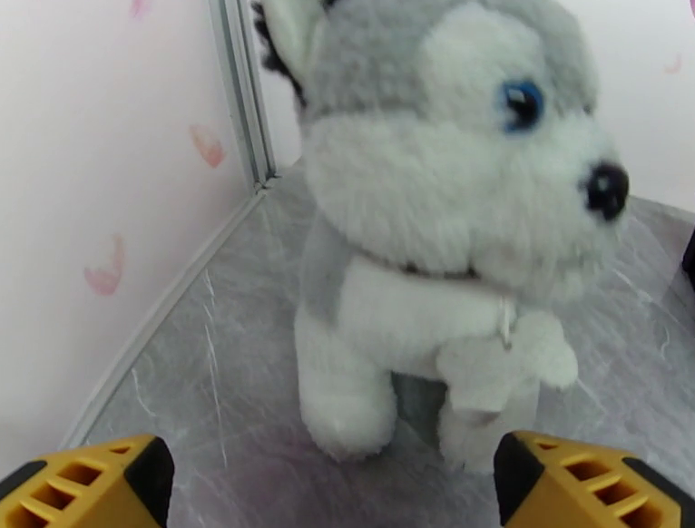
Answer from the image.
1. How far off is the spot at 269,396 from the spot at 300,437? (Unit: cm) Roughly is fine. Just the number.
4
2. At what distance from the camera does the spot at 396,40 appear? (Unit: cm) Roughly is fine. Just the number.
8
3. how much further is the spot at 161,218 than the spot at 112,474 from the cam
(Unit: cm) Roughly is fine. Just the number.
29
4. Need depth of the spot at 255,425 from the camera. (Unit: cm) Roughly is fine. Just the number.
21
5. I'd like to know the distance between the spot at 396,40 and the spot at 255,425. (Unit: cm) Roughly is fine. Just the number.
21
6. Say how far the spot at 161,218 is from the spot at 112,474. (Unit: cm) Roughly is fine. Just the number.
34
